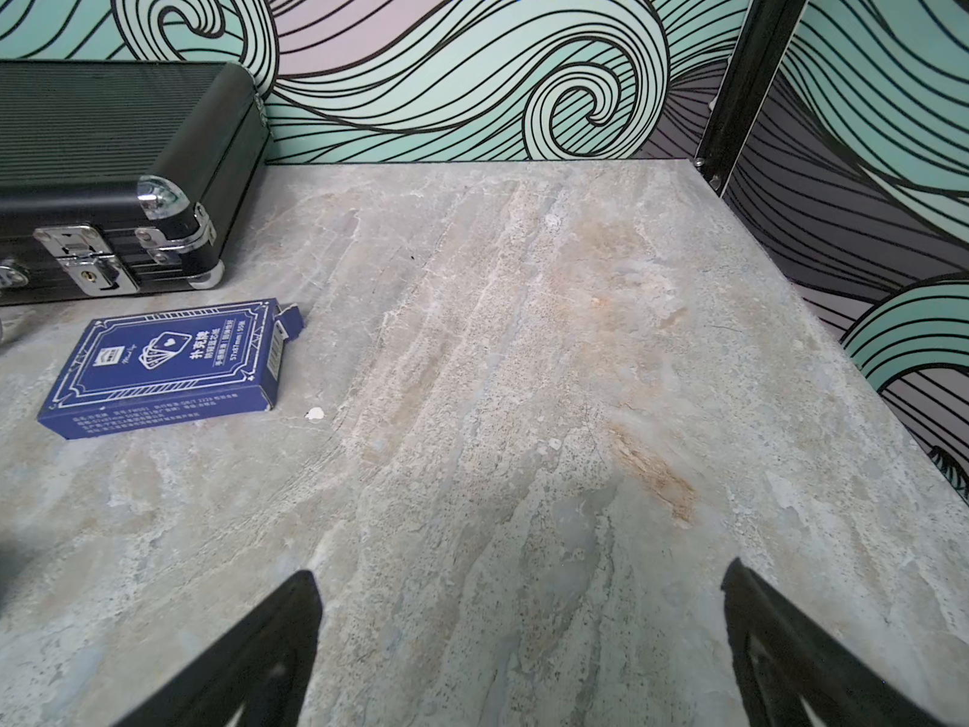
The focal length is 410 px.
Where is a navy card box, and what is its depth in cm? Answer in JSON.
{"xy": [166, 365], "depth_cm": 19.9}
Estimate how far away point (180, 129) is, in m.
0.251
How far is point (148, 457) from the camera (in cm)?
19.2
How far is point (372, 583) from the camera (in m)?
0.164
